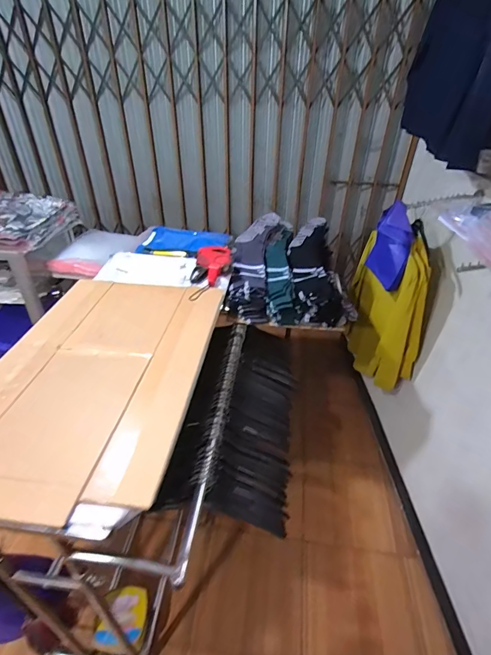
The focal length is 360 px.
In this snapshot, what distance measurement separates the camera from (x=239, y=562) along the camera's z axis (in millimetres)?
1426

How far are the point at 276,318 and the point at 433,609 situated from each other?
1176mm

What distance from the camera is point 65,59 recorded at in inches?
79.34

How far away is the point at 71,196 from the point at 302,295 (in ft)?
6.913

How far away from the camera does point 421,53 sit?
133.2 cm

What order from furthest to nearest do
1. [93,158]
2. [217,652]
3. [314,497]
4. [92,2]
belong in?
[93,158], [92,2], [314,497], [217,652]

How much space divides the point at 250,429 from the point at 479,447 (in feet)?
2.978

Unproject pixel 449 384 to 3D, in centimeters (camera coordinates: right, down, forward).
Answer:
(82.7, 23.2, 147.2)

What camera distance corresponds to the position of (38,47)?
1983mm

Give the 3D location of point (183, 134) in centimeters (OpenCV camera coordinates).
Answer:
(-36.9, -114.2, 216.0)

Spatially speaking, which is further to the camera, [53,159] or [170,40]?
[53,159]

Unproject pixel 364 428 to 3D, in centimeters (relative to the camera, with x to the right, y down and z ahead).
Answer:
(59.5, 50.8, 182.7)

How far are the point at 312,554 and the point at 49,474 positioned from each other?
3.761ft

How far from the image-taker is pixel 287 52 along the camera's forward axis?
6.096ft

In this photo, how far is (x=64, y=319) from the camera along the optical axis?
103.8 centimetres

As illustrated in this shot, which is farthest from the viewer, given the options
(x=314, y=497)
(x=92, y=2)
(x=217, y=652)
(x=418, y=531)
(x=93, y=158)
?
(x=93, y=158)

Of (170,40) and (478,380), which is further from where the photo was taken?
(170,40)

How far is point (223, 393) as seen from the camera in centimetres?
103.1

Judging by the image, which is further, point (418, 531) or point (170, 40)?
point (170, 40)

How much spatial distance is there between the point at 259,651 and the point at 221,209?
2188mm

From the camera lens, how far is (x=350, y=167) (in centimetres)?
214.0

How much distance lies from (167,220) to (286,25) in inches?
49.13

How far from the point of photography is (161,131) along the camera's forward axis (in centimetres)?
217.0
